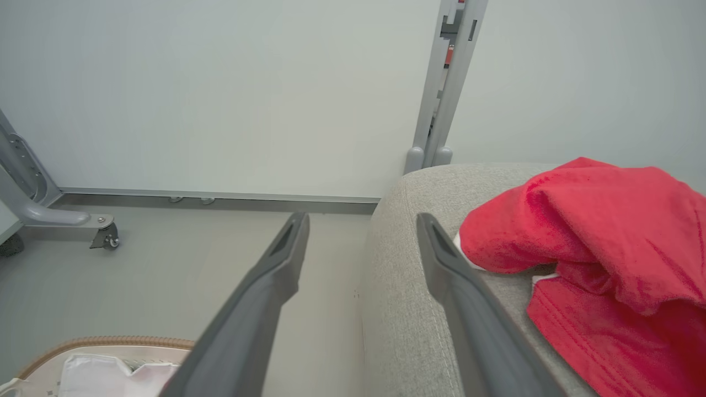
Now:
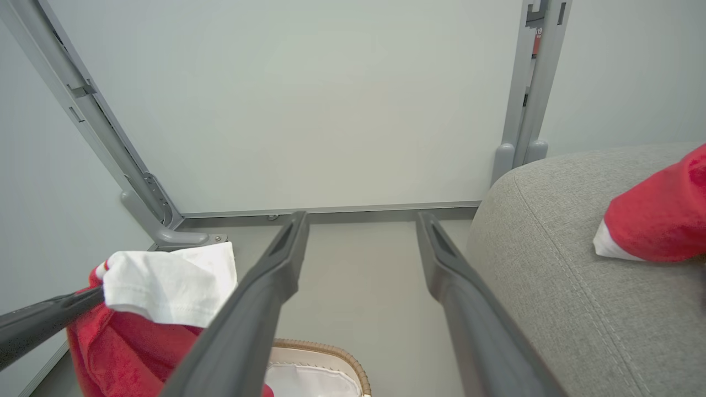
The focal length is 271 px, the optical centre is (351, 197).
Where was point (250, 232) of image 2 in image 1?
[148, 215]
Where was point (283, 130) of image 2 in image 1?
[188, 103]
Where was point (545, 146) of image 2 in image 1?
[450, 154]
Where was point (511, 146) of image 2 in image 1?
[420, 150]
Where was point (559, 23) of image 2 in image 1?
[470, 39]
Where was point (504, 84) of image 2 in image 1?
[418, 89]
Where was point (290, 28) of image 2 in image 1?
out of view
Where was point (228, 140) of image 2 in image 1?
[119, 107]
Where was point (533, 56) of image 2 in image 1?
[445, 66]
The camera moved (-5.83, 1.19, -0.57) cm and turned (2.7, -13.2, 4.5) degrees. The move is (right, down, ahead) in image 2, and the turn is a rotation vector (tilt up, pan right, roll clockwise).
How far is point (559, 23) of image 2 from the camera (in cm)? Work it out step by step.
Match in image 1: (470, 39)
Lens distortion: too large to triangulate
Estimated depth ≈ 46.9 cm
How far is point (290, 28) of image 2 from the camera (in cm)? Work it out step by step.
Match in image 1: out of view, so can't triangulate
Estimated depth ≈ 52.3 cm
